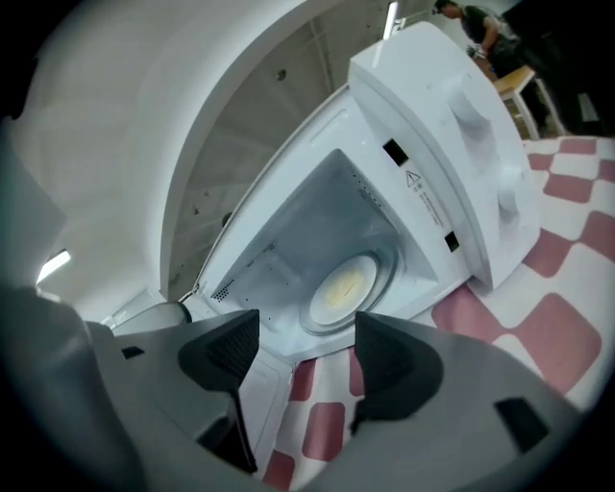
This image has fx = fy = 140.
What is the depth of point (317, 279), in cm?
43.6
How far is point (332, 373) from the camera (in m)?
0.186
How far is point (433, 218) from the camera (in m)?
0.107
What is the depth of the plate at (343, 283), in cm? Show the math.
Real size ≈ 16.0 cm
Edges: (313, 321), (374, 260)
Size in the image = √((374 - 313)² + (321 - 260)²) = 86 px
Distance = focal length · real size / size in the image = 140 · 16.0 / 86 = 26.0 cm
